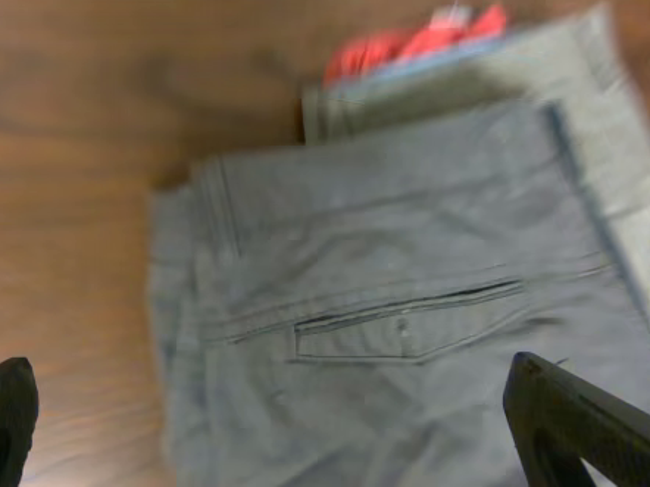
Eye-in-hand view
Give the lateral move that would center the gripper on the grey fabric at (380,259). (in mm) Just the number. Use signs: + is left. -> -62
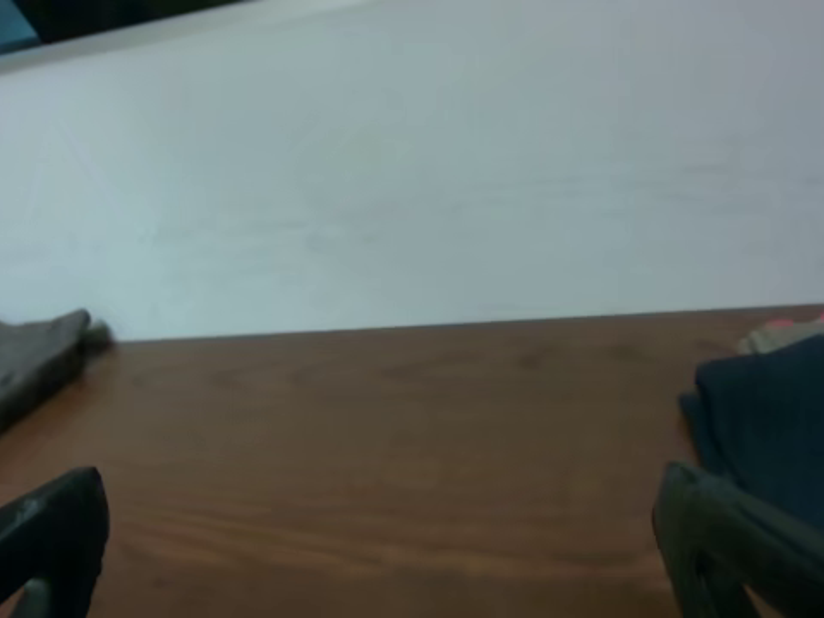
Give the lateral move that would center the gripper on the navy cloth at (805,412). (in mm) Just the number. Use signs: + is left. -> -285
